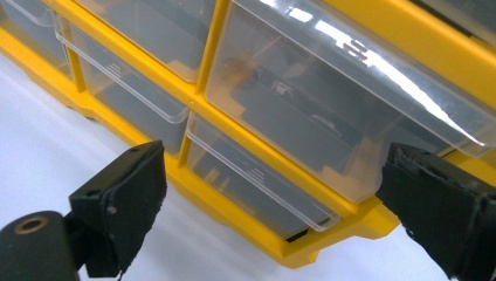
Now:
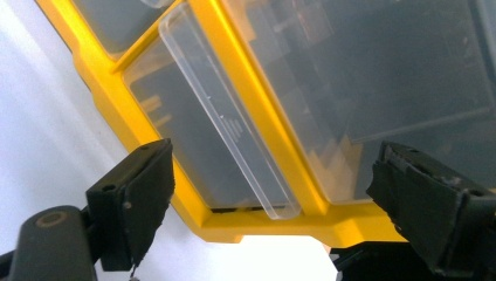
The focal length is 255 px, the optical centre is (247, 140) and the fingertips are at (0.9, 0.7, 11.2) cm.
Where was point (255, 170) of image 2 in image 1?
[287, 199]
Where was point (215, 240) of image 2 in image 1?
[298, 265]
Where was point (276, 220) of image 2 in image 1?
[325, 231]
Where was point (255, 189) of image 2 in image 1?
[295, 212]
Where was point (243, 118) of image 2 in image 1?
[261, 165]
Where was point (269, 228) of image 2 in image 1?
[324, 239]
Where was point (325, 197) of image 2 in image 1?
[348, 199]
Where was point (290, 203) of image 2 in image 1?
[328, 214]
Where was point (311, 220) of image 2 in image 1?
[349, 221]
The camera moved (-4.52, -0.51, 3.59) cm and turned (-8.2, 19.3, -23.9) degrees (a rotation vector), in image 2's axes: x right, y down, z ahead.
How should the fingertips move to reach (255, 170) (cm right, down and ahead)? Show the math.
Same point in image 1: (287, 199)
Lens distortion: small
Without the rotation = (287, 199) rotated by (8.2, -19.3, 23.9) degrees = (183, 156)
Disparity in x = 183 - 255 = -72 px
Pixels from centre = 183 - 247 = -64 px
Depth = (focal length · move right - pixels from centre · move ahead) / disparity = (255 · (-4.52) - (-64) · 3.59) / (-72) = (-1152.6 - (-229.76)) / (-72) = -922.84 / (-72) = 12.8 cm
Right of the camera = (x - centre x) · depth / focal length = (255 - 247) · 12.8 / 255 = 0.4 cm
Down from the camera = (y - centre y) · depth / focal length = (170 - 140) · 12.8 / 255 = 1.5 cm
From the fingertips = (right, down, depth) - fingertips = (0.4, 1.5, 12.8) - (0.9, 0.7, 11.2) = (-0.5, 0.8, 1.6) cm
Would closing now pinch that exact spot? maybe
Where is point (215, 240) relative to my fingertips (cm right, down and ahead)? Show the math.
Same point in image 1: (298, 265)
Lens distortion: small
Without the rotation = (298, 265) rotated by (8.2, -19.3, 23.9) degrees = (167, 217)
Disparity in x = 167 - 215 = -48 px
Pixels from centre = 167 - 247 = -80 px
Depth = (focal length · move right - pixels from centre · move ahead) / disparity = (255 · (-4.52) - (-80) · 3.59) / (-48) = (-1152.6 - (-287.2)) / (-48) = -865.4 / (-48) = 18.0 cm
Right of the camera = (x - centre x) · depth / focal length = (215 - 247) · 18.0 / 255 = -2.3 cm
Down from the camera = (y - centre y) · depth / focal length = (240 - 140) · 18.0 / 255 = 7.1 cm
From the fingertips = (right, down, depth) - fingertips = (-2.3, 7.1, 18.0) - (0.9, 0.7, 11.2) = (-3.2, 6.4, 6.8) cm
Would closing now pinch that exact spot? no
